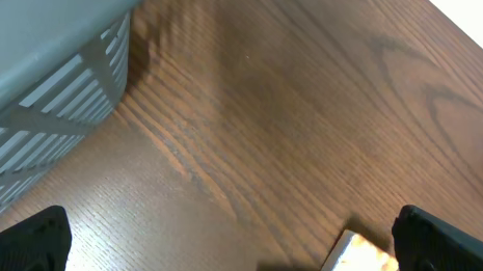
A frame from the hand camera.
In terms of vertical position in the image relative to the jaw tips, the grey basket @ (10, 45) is further up.
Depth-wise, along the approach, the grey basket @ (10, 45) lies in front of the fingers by 6 mm.
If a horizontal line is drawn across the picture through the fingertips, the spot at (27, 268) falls below it.
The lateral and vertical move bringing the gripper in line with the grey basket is 50 mm to the left and 51 mm up.
